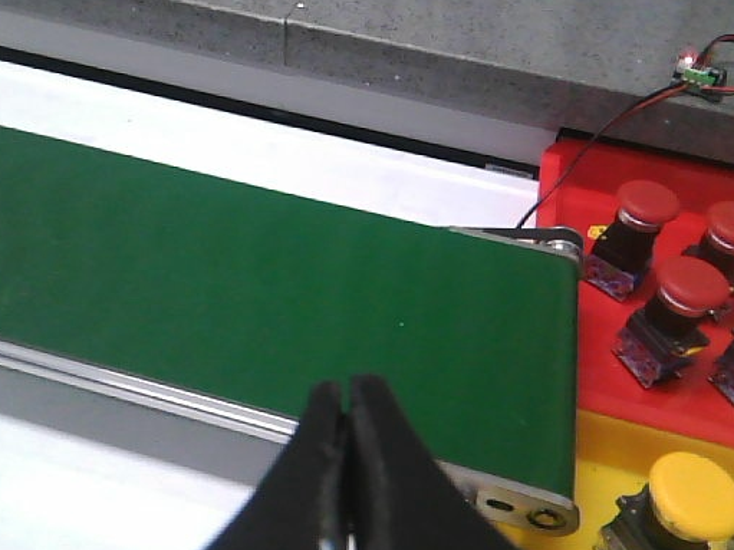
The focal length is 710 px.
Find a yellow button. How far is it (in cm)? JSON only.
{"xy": [698, 503], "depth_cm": 29.3}
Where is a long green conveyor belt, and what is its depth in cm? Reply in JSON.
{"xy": [223, 287], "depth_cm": 37.0}
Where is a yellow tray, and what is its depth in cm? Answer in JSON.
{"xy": [619, 451], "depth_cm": 38.2}
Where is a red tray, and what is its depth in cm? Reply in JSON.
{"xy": [688, 408], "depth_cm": 41.7}
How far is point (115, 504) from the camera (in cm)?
35.4
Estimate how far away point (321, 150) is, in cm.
57.9
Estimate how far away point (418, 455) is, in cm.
8.7
